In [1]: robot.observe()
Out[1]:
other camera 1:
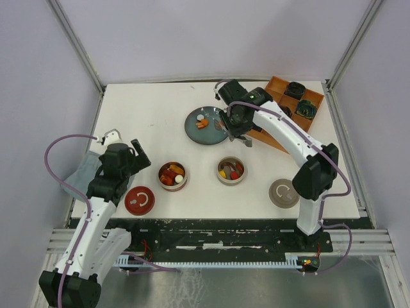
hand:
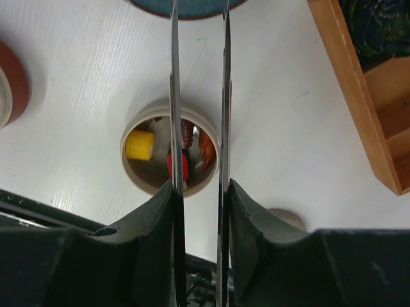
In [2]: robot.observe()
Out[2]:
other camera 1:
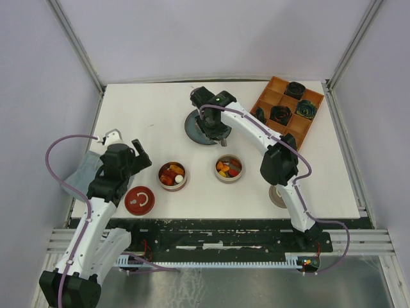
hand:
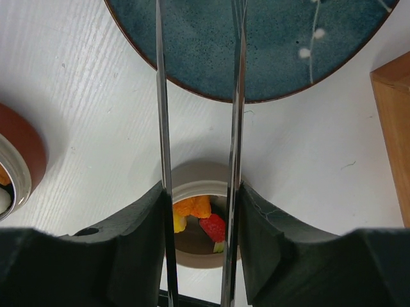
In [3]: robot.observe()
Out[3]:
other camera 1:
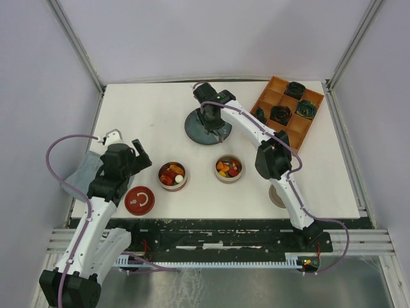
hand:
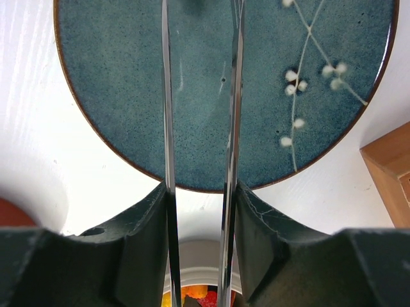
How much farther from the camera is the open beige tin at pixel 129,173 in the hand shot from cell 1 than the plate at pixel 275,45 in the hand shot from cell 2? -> 9.3 cm
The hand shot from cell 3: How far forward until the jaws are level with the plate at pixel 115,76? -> 7.3 cm
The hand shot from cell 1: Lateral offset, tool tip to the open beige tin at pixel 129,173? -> Left by 8.6 cm
